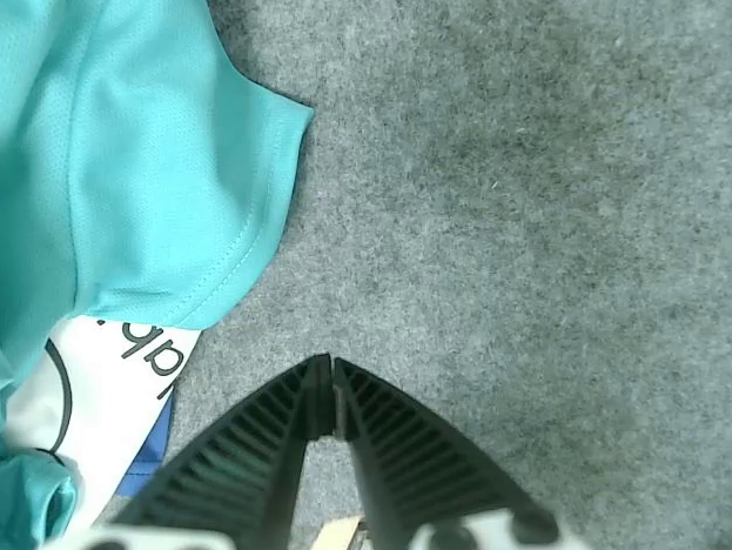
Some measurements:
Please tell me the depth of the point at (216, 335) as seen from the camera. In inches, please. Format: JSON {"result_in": 9.2}
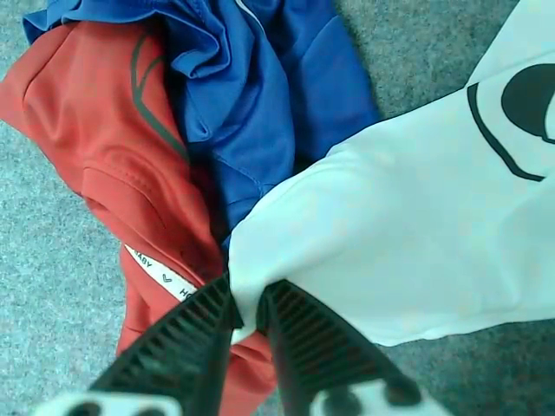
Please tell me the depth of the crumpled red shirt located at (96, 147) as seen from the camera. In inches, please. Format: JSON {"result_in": 7.4}
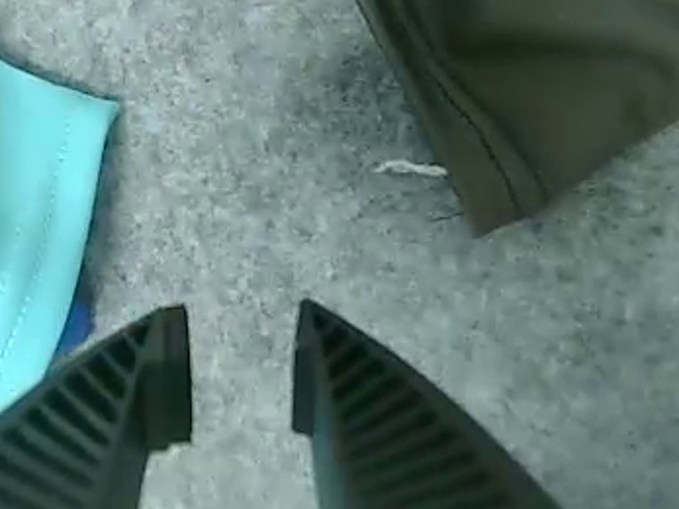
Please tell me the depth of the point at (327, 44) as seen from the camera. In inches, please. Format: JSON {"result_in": 8.5}
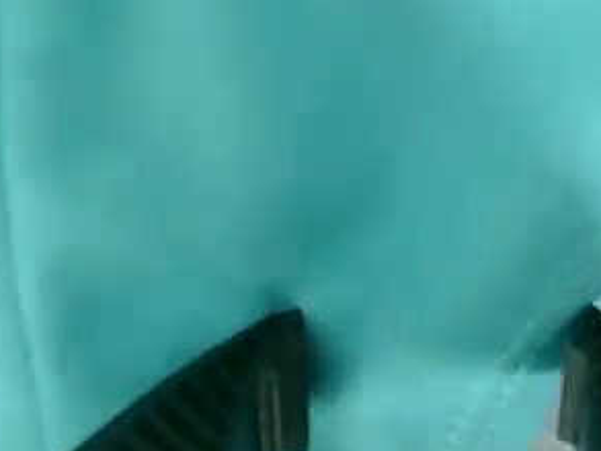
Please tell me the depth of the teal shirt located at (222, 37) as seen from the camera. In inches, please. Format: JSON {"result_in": 4.3}
